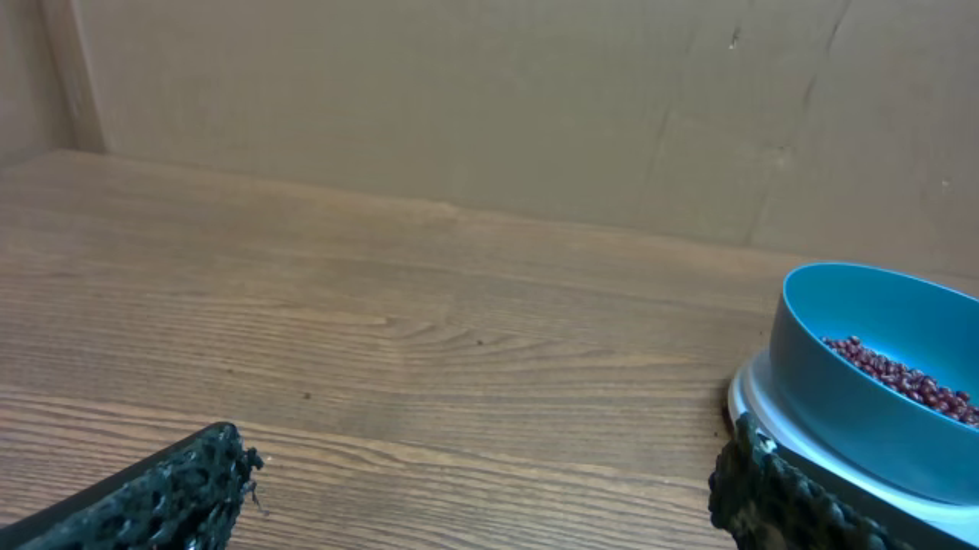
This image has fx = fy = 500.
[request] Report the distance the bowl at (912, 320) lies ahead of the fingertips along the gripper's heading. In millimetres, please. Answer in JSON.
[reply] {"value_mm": 226}
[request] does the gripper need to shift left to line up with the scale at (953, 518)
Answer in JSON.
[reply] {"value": false}
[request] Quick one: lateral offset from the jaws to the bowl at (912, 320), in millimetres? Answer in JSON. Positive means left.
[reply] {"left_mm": -295}
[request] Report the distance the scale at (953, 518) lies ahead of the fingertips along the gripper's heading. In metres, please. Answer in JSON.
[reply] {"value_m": 0.110}
